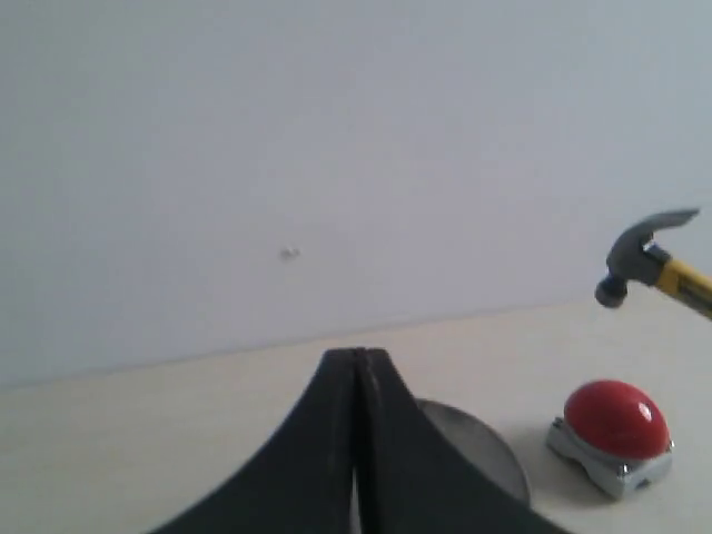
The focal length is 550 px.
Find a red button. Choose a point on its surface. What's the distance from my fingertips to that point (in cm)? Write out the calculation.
Where the fingertips would meet: at (361, 388), depth ~ 12.0 cm
Red button: at (609, 414), depth ~ 49.9 cm
Ahead = object depth - fingertip depth = 49.9 - 12.0 = 37.9 cm
Right of the fingertips ~ 22.9 cm
Down from the fingertips ~ 12.3 cm
Straight-line distance = sqrt(ahead**2 + right**2 + down**2) = sqrt(37.9**2 + 22.9**2 + 12.3**2) = 46.0 cm
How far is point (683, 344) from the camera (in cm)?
72.0
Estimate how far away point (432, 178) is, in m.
0.675
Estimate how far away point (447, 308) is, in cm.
76.4
